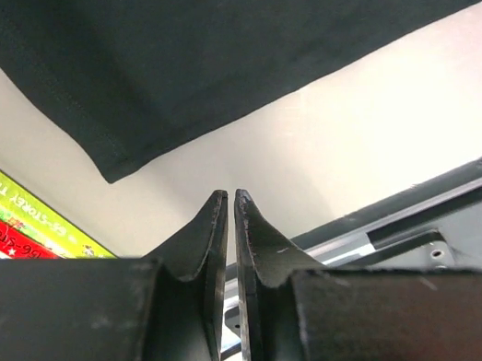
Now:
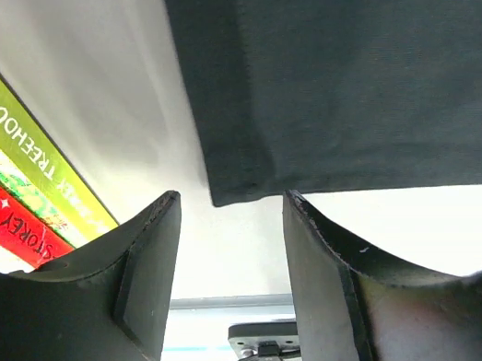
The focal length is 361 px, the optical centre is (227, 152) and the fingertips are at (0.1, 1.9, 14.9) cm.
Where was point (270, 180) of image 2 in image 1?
[135, 152]
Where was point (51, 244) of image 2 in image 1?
[13, 237]
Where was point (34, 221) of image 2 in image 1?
out of view
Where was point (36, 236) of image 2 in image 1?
[0, 231]
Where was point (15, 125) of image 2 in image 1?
out of view
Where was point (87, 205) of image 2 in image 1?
[40, 211]
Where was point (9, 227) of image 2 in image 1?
out of view
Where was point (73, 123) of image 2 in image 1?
[8, 155]
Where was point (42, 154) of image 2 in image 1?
out of view
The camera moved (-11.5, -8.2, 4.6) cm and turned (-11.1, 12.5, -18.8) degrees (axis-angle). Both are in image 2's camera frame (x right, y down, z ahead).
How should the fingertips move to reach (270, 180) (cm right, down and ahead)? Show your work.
Same point in image 1: (135, 152)
Lens distortion: small
With the camera's turn undone = (135, 152) rotated by (11.1, -12.5, 18.8) degrees = (60, 32)
Disparity in x = 60 − 270 = -210 px
Pixels from centre = 60 − 227 = -167 px
Depth = (focal length × move right − pixels from centre × move ahead) ÷ disparity = (361 × (-11.5) − (-167) × 4.6) ÷ (-210) = (-4151.5 − (-768.2)) ÷ (-210) = -3383.3 ÷ (-210) = 16.1 cm
Right of the camera = (x − centre x) × depth ÷ focal length = (270 − 227) × 16.1 ÷ 361 = 1.9 cm
Down from the camera = (y − centre y) × depth ÷ focal length = (180 − 152) × 16.1 ÷ 361 = 1.2 cm
Offset = (right, down, depth) − fingertips = (1.9, 1.2, 16.1) − (0.1, 1.9, 14.9) = (1.8, -0.7, 1.2) cm
Between the fingers? maybe
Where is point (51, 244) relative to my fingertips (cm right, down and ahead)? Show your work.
Same point in image 1: (13, 237)
Lens distortion: small
With the camera's turn undone = (13, 237) rotated by (11.1, -12.5, 18.8) degrees = (-116, 76)
Disparity in y = 76 − 244 = -168 px
Pixels from centre = 76 − 152 = -76 px
Depth = (focal length × move down − pixels from centre × move ahead) ÷ disparity = (361 × (-8.2) − (-76) × 4.6) ÷ (-168) = (-2960.2 − (-349.6)) ÷ (-168) = -2610.6 ÷ (-168) = 15.5 cm
Right of the camera ≈ -7.7 cm
Down from the camera ≈ 4.0 cm
Offset = (right, down, depth) − fingertips = (-7.7, 4.0, 15.5) − (0.1, 1.9, 14.9) = (-7.8, 2.1, 0.6) cm
Between the fingers? no
